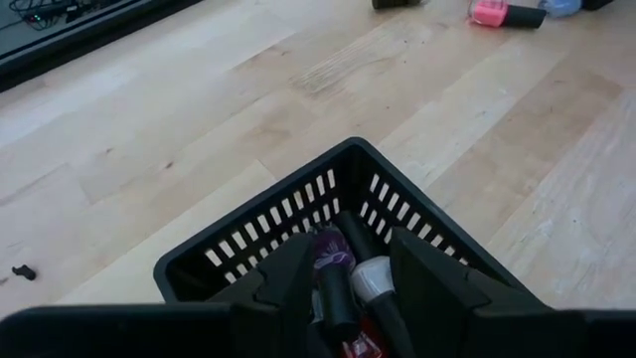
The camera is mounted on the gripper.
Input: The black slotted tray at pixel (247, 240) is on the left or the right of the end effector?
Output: left
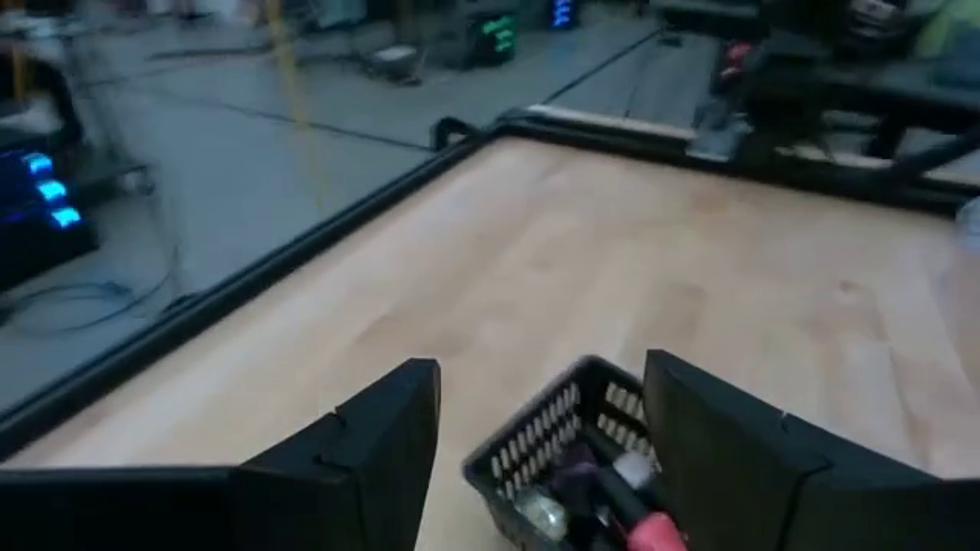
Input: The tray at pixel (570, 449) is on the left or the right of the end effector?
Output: right
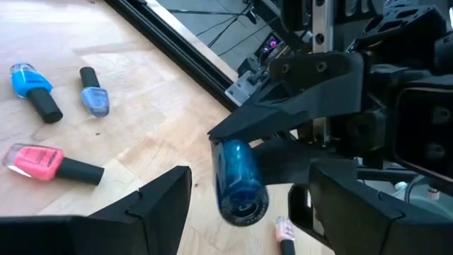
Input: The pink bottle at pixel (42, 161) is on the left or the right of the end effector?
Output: left
